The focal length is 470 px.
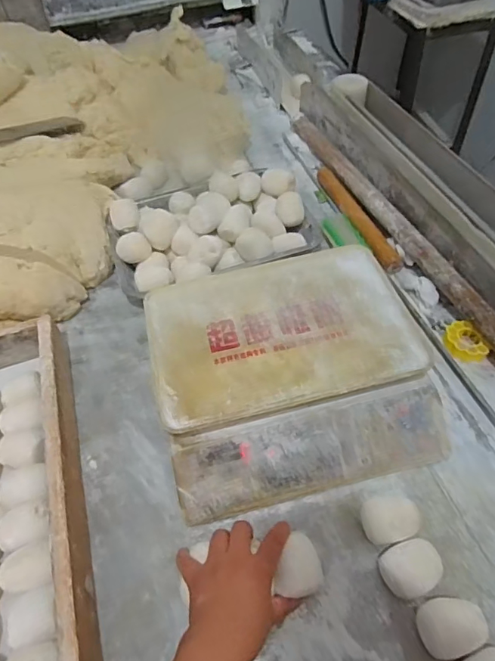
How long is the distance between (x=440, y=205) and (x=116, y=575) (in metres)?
0.691

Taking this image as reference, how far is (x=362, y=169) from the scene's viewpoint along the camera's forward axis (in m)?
0.925

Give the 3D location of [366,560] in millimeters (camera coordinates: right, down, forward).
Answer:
(132, 252, 519)

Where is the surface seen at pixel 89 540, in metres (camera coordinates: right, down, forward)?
(-0.186, 0.246, 0.551)

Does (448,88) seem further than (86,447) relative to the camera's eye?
Yes

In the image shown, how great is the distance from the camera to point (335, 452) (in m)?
0.554

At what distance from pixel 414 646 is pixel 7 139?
41.93 inches

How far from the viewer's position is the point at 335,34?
2.048 meters

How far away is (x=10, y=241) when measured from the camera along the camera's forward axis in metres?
0.729

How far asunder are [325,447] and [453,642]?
0.702ft

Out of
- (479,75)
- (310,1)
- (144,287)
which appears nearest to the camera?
(144,287)

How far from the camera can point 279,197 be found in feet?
2.729

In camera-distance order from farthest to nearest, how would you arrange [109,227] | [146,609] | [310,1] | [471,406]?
[310,1]
[109,227]
[471,406]
[146,609]

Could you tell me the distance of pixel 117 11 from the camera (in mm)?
1457

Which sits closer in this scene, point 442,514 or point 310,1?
point 442,514

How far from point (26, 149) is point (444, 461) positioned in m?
0.938

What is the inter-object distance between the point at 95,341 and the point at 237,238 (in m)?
0.285

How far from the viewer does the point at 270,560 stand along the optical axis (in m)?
0.467

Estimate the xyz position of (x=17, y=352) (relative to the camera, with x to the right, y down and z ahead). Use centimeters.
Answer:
(-33.8, 3.1, 68.4)

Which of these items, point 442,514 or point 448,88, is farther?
point 448,88

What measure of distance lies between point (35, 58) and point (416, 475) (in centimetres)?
133.4

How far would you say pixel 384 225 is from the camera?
2.709 feet

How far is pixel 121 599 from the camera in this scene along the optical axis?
50.9cm
